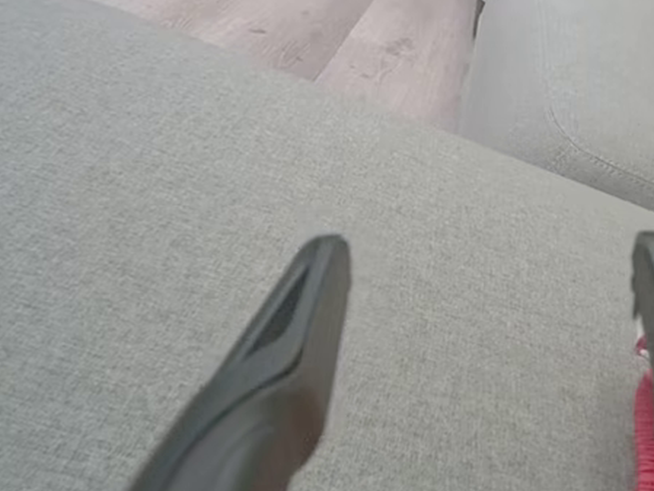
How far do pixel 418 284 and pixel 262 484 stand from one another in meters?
0.243

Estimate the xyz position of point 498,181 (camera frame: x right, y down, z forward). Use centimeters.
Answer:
(10.5, -3.9, 42.7)

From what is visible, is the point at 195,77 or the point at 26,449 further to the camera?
the point at 195,77

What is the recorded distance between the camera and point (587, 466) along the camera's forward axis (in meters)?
0.256

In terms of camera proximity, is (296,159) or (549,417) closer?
(549,417)

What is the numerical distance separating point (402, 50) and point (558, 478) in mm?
1439

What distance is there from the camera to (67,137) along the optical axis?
341 mm

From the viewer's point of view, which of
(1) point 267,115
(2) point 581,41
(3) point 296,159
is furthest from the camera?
(2) point 581,41

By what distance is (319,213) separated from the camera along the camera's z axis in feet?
1.110

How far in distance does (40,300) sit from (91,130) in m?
0.112

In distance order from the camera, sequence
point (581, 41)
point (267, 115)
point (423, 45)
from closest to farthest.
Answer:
point (267, 115), point (581, 41), point (423, 45)

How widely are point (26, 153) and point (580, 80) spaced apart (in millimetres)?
576

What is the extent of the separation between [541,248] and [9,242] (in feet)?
0.782

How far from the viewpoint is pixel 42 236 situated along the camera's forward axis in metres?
0.287

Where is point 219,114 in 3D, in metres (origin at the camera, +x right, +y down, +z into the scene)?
(-0.055, -0.070, 0.393)

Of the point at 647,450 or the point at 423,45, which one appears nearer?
the point at 647,450

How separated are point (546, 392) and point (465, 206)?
13.2 centimetres

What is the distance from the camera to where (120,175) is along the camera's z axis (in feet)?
1.071

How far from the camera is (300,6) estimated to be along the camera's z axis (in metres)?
1.606

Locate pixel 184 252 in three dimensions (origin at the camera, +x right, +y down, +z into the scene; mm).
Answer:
(-54, 2, 296)

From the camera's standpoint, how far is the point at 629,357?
309 millimetres

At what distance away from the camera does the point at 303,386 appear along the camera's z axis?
84mm

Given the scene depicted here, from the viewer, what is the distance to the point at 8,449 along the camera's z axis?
0.222 m
